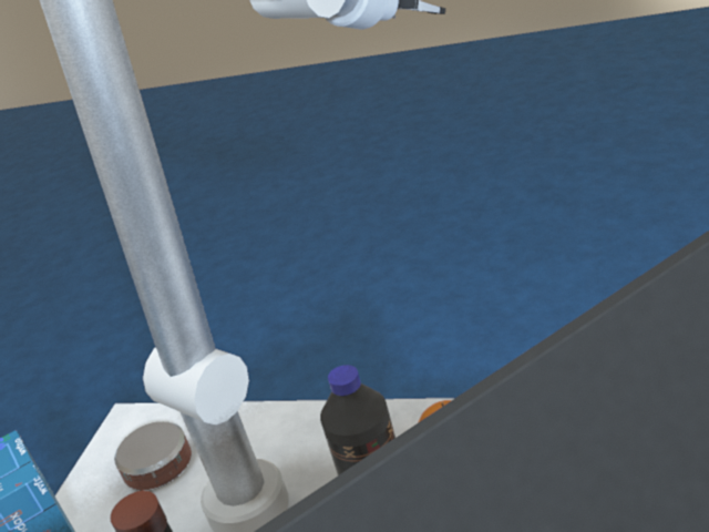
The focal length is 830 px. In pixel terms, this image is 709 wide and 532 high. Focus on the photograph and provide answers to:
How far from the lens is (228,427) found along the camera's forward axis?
809 millimetres

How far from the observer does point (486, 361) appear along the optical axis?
248.0 cm

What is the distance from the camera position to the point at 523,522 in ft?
1.280

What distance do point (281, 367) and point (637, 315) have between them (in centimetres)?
234.4

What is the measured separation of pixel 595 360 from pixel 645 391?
51 millimetres

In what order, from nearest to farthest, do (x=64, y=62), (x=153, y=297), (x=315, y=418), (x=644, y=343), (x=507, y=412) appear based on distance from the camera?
(x=507, y=412) → (x=644, y=343) → (x=64, y=62) → (x=153, y=297) → (x=315, y=418)

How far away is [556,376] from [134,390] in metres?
2.548

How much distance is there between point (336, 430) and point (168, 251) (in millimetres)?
242

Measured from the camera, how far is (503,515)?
37.9cm

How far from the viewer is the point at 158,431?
3.224 ft

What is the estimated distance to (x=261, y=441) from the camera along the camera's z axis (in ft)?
3.217

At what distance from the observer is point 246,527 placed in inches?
33.23

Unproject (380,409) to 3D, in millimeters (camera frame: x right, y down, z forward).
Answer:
(26, 141, 812)

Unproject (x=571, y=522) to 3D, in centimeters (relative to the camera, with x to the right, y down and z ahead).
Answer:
(10.9, 12.8, 41.3)

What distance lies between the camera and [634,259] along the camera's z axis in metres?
2.755

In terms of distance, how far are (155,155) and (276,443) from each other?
0.420 meters

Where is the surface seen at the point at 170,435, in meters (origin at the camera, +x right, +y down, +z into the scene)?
(-0.218, 0.199, 0.973)

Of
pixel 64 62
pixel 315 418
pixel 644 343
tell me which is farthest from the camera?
pixel 315 418

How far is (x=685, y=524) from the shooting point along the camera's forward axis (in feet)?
1.587

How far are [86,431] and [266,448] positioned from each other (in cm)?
183.6

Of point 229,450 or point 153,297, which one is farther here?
point 229,450

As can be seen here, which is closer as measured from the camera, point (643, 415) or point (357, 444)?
point (643, 415)

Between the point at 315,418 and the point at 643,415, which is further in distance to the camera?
the point at 315,418
